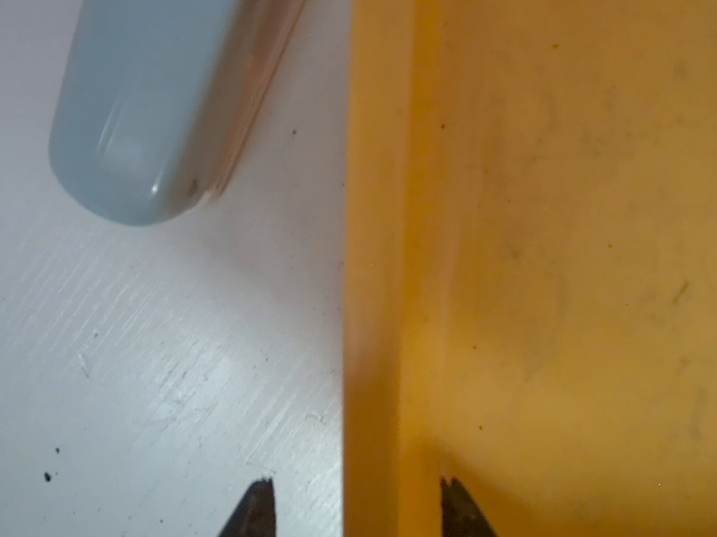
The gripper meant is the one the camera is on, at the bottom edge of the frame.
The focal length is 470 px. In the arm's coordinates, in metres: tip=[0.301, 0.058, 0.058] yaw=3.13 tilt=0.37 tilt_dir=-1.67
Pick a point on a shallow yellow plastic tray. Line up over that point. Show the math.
Shallow yellow plastic tray: at (681, 188)
Where the gripper would land: (351, 509)
Gap right in the picture ≈ 0.091 m
Gap up in the picture ≈ 0.061 m
Picture right, in the arm's axes = (cos(yaw), sin(yaw)) = (cos(3.13), sin(3.13)) = (-1.000, 0.012)
Picture up, in the arm's axes = (-sin(yaw), cos(yaw)) = (-0.012, -1.000)
Move = gap right × picture right + gap up × picture up = 0.091 × (-1.000, 0.012) + 0.061 × (-0.012, -1.000) = (-0.092, -0.060) m
Goal = tip + move = (0.301, 0.058) + (-0.092, -0.060) = (0.209, -0.002) m
Length of the move = √((-0.092)² + (-0.060)²) = 0.110 m
Already lined up (within 0.02 m)? 0.110 ≥ 0.02, so no
